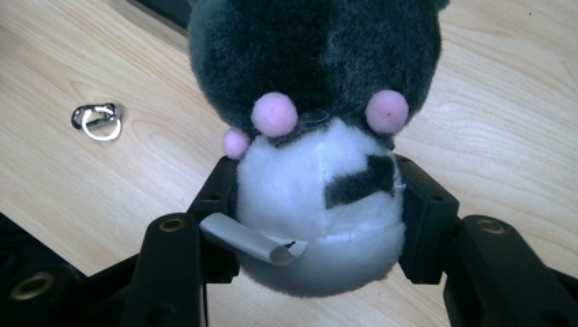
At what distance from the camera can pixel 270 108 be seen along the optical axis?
7.3 cm

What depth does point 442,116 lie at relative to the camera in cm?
24.0

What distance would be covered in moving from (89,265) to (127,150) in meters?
0.11

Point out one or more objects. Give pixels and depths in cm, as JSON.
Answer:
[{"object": "plush toy", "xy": [321, 136], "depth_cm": 7.4}]

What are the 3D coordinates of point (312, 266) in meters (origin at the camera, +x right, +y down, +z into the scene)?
(0.006, 0.026, 0.074)

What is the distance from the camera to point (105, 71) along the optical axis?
0.28 m

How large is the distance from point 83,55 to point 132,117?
0.08 meters

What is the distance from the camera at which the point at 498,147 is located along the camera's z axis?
9.23 inches

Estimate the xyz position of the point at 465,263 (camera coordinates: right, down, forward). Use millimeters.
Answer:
(39, 22, 65)

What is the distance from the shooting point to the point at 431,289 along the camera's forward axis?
0.764 feet

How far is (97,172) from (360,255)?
0.28 metres

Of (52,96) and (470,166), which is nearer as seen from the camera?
(470,166)

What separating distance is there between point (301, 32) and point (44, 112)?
12.42 inches

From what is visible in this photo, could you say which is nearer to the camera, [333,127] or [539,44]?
[333,127]

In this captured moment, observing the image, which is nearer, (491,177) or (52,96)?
(491,177)

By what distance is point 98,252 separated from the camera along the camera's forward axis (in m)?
0.26

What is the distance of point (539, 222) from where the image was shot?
228 millimetres

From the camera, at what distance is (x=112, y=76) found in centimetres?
27.3
